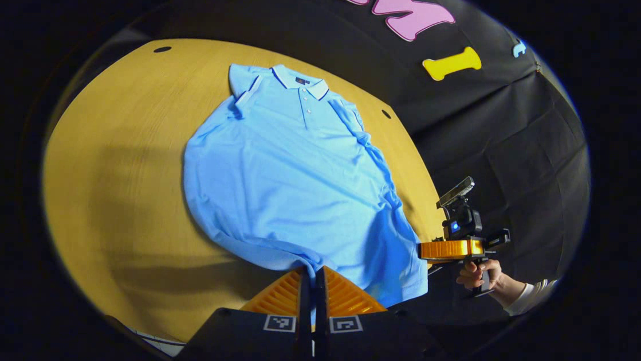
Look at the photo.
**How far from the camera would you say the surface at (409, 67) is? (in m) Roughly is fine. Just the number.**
0.50

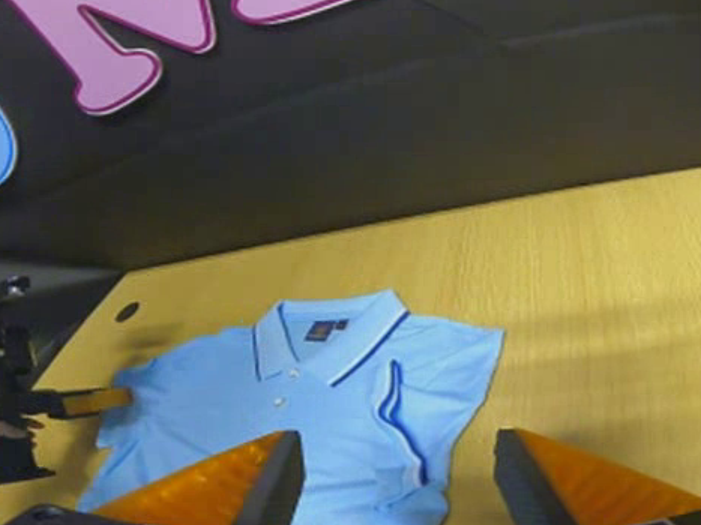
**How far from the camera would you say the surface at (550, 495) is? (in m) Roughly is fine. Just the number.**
0.10

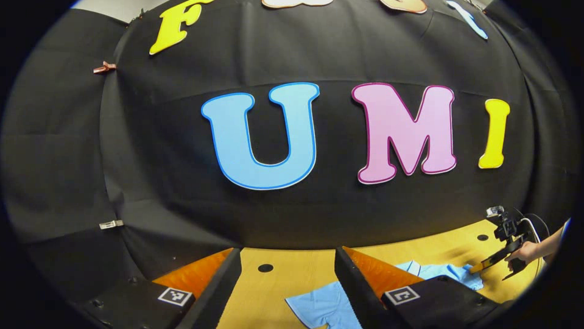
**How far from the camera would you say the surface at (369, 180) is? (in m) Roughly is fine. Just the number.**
0.52

